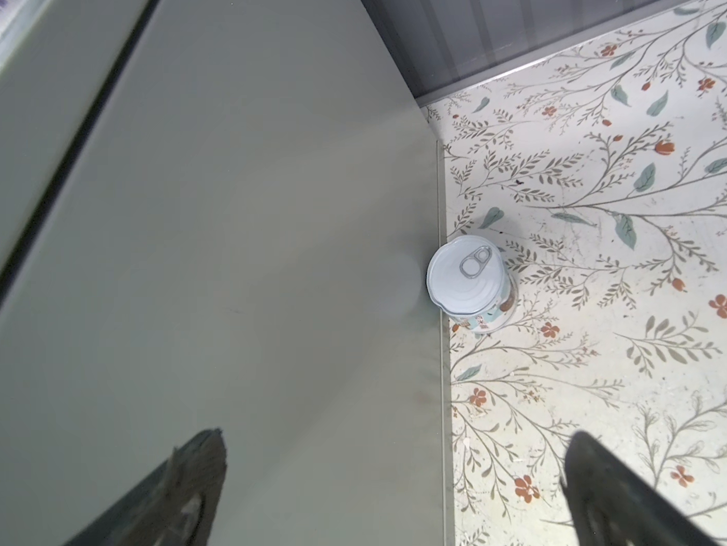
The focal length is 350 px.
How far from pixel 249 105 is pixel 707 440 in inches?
14.35

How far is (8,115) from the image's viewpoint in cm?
10.2

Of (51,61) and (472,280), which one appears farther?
(472,280)

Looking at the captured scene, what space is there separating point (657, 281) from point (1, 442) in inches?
15.34

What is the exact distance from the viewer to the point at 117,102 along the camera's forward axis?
125 millimetres

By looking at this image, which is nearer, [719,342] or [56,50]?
[56,50]

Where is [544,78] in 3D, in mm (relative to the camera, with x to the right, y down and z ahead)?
(232, -232, 412)

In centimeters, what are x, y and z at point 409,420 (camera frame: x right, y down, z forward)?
(3.8, 11.1, 28.6)

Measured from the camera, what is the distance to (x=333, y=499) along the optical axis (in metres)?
0.203

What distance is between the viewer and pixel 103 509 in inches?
4.42

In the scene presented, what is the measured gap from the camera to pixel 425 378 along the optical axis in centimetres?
31.8

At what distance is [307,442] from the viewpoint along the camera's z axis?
19.0cm

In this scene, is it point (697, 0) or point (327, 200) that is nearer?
point (327, 200)

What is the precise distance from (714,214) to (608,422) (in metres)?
0.190

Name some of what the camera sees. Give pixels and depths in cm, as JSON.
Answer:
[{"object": "loose can", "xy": [469, 279], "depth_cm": 31.4}]

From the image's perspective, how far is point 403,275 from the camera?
1.034ft

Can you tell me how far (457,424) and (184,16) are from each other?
34.5cm

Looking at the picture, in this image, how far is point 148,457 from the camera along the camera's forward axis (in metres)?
0.124
